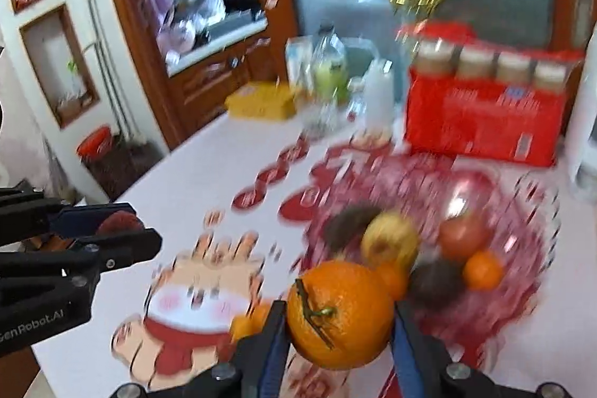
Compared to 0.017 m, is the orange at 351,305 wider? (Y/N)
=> Y
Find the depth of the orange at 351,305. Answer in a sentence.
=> From the lens, the orange at 351,305 is about 0.101 m away.
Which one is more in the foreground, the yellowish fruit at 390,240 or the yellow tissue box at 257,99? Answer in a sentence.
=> In the comparison between the yellowish fruit at 390,240 and the yellow tissue box at 257,99, the closer to the camera is the yellowish fruit.
